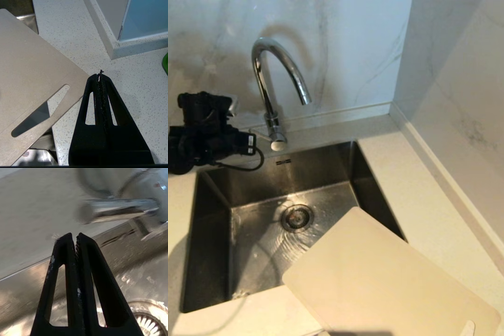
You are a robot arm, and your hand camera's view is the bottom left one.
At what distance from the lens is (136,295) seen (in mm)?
446

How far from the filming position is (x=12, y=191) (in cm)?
29.1

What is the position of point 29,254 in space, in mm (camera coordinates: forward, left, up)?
(266, 56, -3)

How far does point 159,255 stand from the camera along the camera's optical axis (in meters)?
0.468

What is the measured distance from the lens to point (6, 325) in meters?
0.433

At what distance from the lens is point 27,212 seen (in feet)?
0.927

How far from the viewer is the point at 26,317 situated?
1.444 ft

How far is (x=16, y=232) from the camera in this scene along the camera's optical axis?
0.275 metres

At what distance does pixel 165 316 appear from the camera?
443 mm

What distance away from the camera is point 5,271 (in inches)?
10.26
